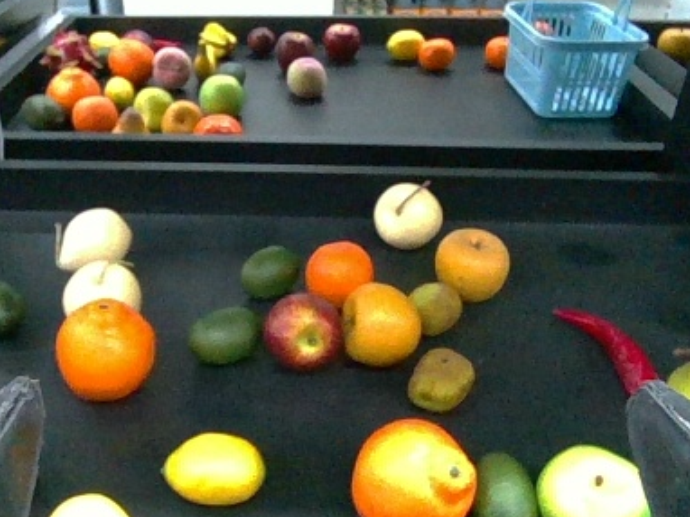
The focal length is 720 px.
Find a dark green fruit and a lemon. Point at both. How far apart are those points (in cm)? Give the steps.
Dark green fruit: at (503, 499), depth ~ 55.4 cm
Lemon: at (214, 469), depth ~ 58.8 cm
Gap in the image plane ~ 22.7 cm
Depth gap = 58.8 - 55.4 = 3.4 cm
Total distance = sqrt(gap in the image plane**2 + depth gap**2) = sqrt(22.7**2 + 3.4**2) = 23.0 cm
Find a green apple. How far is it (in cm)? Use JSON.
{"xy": [593, 499], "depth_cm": 54.0}
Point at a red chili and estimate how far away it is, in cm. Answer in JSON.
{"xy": [606, 344], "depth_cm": 75.7}
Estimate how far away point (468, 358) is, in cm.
75.7
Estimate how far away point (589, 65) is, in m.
1.336
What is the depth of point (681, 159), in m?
1.006
